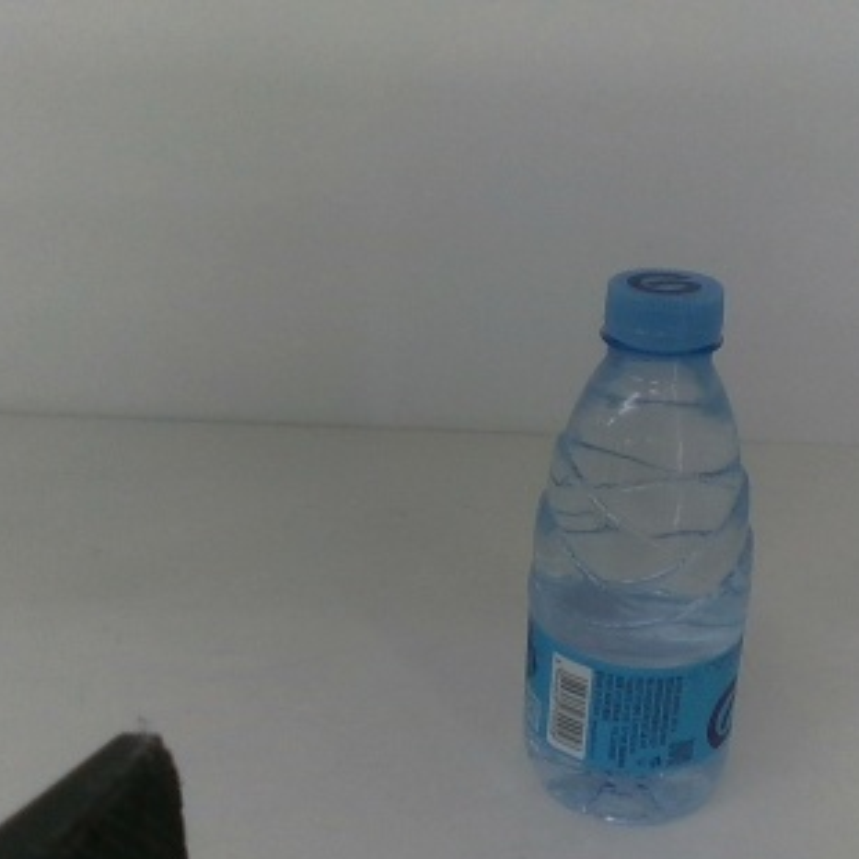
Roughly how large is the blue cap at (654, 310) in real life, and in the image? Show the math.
Actual size ≈ 3.1 cm
Opposite edges: (605, 307), (723, 316)
Apparent size = √((723 - 605)² + (316 - 307)²) = 118 px
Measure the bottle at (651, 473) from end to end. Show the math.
Actual size ≈ 16.4 cm
Opposite edges: (612, 821), (675, 272)
Apparent size = √((675 - 612)² + (821 - 272)²) = 553 px
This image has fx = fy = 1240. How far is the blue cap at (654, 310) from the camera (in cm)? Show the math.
Depth = focal length · actual size / apparent size = 1240 · 3.1 / 118 = 32.6 cm
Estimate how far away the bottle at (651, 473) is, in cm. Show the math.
Depth = focal length · actual size / apparent size = 1240 · 16.4 / 553 = 36.8 cm
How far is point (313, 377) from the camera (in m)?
0.629
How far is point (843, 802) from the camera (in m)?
0.393
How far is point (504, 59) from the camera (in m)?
0.554
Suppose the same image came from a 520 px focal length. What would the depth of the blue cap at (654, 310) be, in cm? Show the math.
Depth = focal length · actual size / apparent size = 520 · 3.1 / 118 = 13.7 cm
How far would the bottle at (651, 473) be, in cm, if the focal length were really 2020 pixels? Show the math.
Depth = focal length · actual size / apparent size = 2020 · 16.4 / 553 = 59.9 cm
